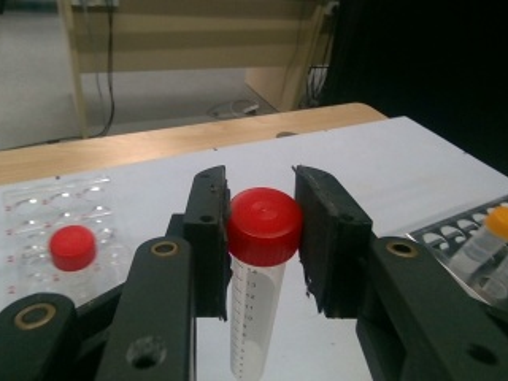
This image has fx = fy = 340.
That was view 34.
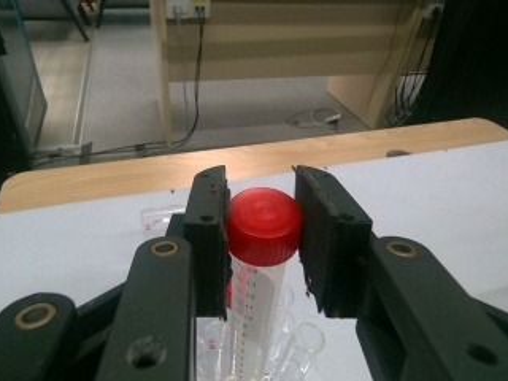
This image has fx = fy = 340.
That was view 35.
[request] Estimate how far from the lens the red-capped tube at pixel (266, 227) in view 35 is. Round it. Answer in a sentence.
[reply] It's roughly 4 inches from the lens.
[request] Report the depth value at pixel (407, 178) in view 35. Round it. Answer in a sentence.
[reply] It's roughly 18 inches from the lens.
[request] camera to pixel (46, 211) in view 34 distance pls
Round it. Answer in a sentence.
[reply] The depth is 9 inches.
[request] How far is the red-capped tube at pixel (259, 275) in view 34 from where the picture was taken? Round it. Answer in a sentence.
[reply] That's 4 inches.
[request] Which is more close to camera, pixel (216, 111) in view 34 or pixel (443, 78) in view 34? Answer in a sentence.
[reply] Pixel (443, 78) in view 34 is closest.
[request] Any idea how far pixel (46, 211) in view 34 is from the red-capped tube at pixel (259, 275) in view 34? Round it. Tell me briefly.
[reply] Around 8 inches.
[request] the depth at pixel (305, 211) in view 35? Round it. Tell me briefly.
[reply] Maybe 4 inches.
